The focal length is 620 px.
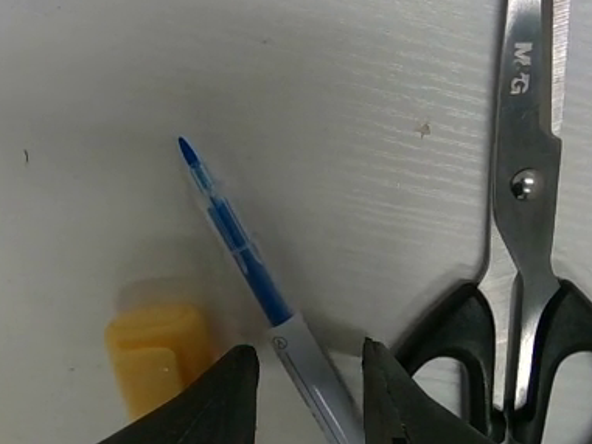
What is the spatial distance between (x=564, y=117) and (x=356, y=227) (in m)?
0.050

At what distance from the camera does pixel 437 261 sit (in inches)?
5.56

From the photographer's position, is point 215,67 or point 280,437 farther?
point 280,437

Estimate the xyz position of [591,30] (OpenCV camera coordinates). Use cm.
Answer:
(6.0, -3.9, 12.3)

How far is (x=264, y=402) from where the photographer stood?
0.508 feet

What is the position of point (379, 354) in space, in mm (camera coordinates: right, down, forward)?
(18, 28, 128)

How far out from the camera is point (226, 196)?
0.138m

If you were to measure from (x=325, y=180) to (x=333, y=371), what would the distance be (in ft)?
0.158

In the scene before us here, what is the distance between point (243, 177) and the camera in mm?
137

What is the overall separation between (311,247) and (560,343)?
0.206 ft

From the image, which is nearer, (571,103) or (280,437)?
(571,103)

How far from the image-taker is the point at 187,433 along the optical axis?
0.288 ft

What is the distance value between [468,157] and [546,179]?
0.017 metres

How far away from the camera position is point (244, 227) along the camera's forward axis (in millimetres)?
140

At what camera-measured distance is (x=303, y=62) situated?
0.421 feet

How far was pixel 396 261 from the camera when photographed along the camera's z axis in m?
0.142

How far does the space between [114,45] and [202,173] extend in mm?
31

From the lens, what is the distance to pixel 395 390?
0.342 feet

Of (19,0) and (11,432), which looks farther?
(11,432)

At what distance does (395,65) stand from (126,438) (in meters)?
0.087

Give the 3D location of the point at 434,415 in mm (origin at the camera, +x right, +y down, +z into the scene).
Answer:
(22, 30, 92)
